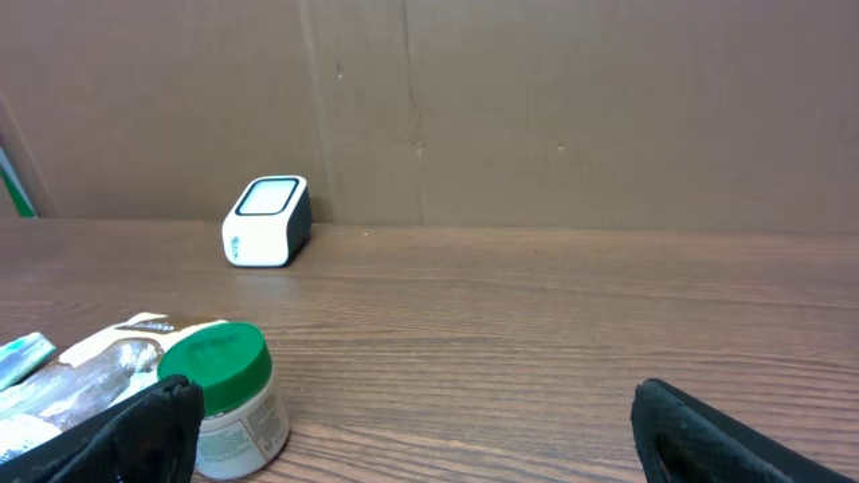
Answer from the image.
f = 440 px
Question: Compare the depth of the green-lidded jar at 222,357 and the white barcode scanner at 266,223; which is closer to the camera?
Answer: Looking at the green-lidded jar at 222,357 and the white barcode scanner at 266,223, what sits nearer the lens is the green-lidded jar.

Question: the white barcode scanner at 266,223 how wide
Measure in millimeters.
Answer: The physical width of the white barcode scanner at 266,223 comes out to 111 mm.

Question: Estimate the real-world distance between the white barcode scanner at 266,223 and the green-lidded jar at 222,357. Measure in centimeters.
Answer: From the white barcode scanner at 266,223 to the green-lidded jar at 222,357 it is 30 cm.

